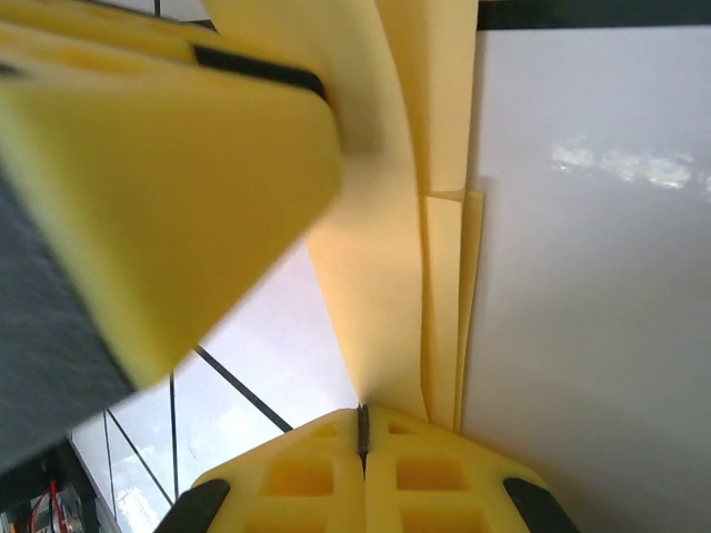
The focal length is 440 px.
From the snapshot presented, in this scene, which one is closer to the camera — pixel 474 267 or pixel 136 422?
pixel 474 267

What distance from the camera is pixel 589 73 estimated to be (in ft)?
0.18

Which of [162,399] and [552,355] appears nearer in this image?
[552,355]

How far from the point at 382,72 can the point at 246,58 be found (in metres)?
0.02

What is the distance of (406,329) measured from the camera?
0.272 ft

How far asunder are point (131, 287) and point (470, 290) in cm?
5.1

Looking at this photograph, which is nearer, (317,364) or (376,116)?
(376,116)

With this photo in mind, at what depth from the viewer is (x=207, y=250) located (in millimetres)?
50

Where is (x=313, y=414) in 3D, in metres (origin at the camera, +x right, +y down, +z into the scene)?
(-0.011, 0.037, 0.113)

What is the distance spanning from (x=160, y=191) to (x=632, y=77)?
0.186 ft

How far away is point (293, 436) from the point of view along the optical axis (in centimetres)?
7.7

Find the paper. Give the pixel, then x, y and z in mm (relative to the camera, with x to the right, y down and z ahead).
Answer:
(383,290), at (5, 4, 84)

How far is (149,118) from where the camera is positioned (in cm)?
4.3

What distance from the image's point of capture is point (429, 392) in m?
0.09

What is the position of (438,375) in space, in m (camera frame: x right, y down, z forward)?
(0.015, 0.019, 0.081)

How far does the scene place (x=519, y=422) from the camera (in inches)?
2.85

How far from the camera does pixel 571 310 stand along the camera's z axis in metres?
0.06

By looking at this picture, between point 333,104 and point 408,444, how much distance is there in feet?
0.20
